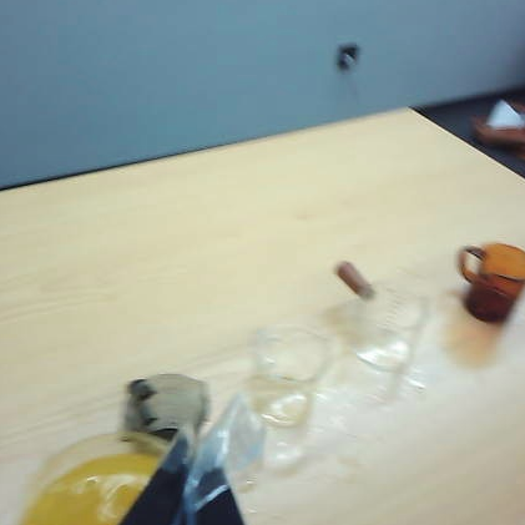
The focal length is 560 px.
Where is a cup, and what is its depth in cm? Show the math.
Location: (504, 271)
Opposite edges: (466, 307), (509, 246)
Size in pixels = √((509 - 466)² + (307 - 246)²) = 75 px
Actual size ≈ 7.5 cm
Depth = focal length × actual size / size in pixels = 560 × 7.5 / 75 = 56.0 cm
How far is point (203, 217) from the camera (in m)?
0.676
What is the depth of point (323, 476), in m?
0.429
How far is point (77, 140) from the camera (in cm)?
176.9
